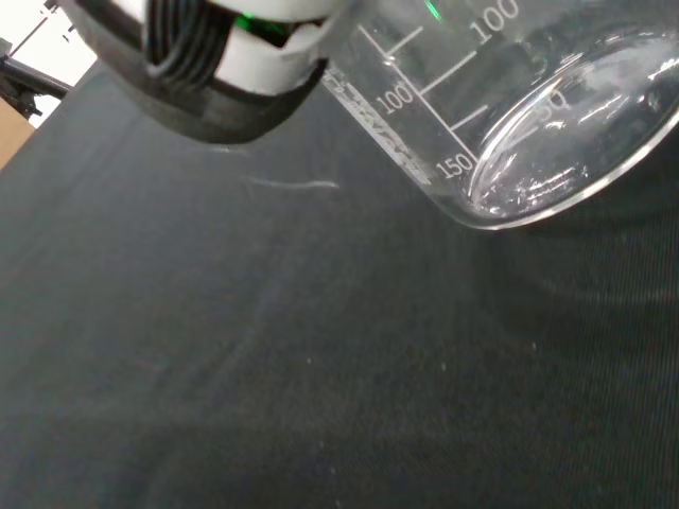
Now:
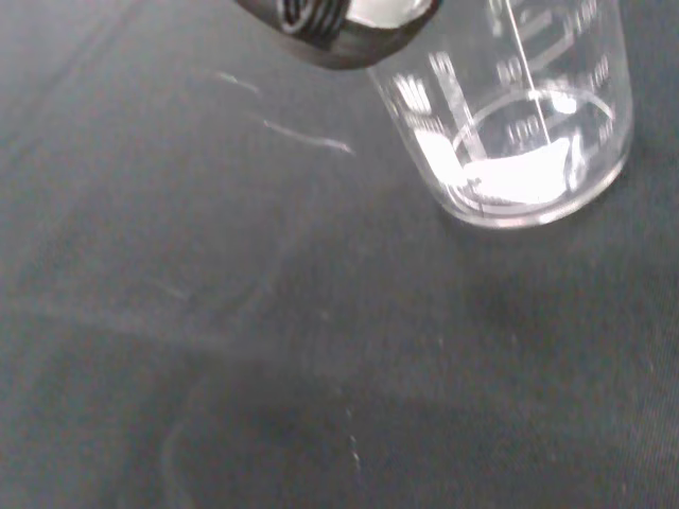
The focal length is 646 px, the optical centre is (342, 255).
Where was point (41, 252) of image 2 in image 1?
[31, 351]
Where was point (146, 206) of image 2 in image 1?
[134, 285]
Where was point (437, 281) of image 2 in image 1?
[435, 298]
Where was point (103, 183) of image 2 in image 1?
[96, 273]
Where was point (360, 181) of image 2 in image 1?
[347, 213]
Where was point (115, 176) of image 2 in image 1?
[108, 263]
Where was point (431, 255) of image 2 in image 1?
[426, 271]
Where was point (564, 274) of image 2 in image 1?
[587, 259]
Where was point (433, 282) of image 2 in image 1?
[430, 300]
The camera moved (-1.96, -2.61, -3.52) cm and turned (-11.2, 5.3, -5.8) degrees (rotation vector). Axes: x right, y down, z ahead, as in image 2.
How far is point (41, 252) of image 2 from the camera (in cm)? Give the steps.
Match in image 1: (31, 351)
Lens distortion: small
Corrected for the turn = (31, 351) rotated by (11.2, -5.3, 5.8) degrees = (-47, 189)
Shift in x = -47 - 41 = -88 px
Pixels from centre = -47 - 342 = -389 px
Depth = (focal length * move right - pixels from centre * move ahead) / shift = (646 * (-1.96) - (-389) * (-3.52)) / (-88) = (-1266.16 - 1369.28) / (-88) = -2635.44 / (-88) = 29.9 cm
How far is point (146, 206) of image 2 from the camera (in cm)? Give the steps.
Match in image 1: (134, 285)
Lens distortion: small
Corrected for the turn = (134, 285) rotated by (11.2, -5.3, 5.8) degrees = (67, 131)
Shift in x = 67 - 146 = -79 px
Pixels from centre = 67 - 342 = -275 px
Depth = (focal length * move right - pixels from centre * move ahead) / shift = (646 * (-1.96) - (-275) * (-3.52)) / (-79) = (-1266.16 - 968) / (-79) = -2234.16 / (-79) = 28.3 cm
